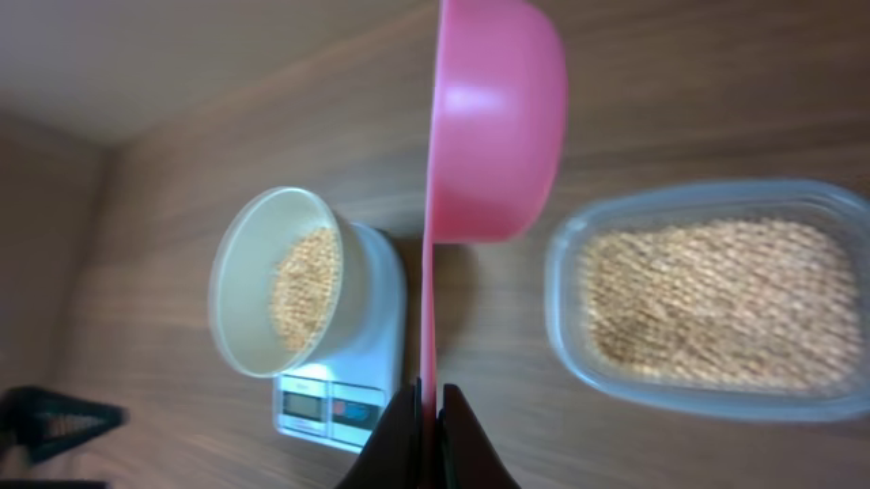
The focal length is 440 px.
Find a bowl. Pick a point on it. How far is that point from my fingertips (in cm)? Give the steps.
Where the fingertips would meet: pixel (429, 405), depth ≈ 9.5 cm
Bowl: pixel (810, 203), depth ≈ 21.9 cm
Ahead = object depth - fingertip depth = 21.9 - 9.5 = 12.4 cm
Right of the fingertips ≈ 19.1 cm
Down from the fingertips ≈ -5.5 cm
Distance = sqrt(ahead^2 + right^2 + down^2) = sqrt(12.4^2 + 19.1^2 + (-5.5)^2) = 23.4 cm
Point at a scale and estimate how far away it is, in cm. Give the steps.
Pixel: (333, 393)
Opposite edges: (308, 439), (399, 259)
Size in pixels = sqrt((399 - 308)^2 + (439 - 259)^2) = 202 px
Physical size ≈ 20.2 cm
Distance from the camera = focal length * physical size / size in pixels = 440 * 20.2 / 202 = 44.0 cm
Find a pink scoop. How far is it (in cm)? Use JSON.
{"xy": [499, 107], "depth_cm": 10.7}
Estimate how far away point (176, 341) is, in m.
0.640
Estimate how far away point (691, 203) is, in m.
0.245
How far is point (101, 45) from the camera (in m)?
0.620
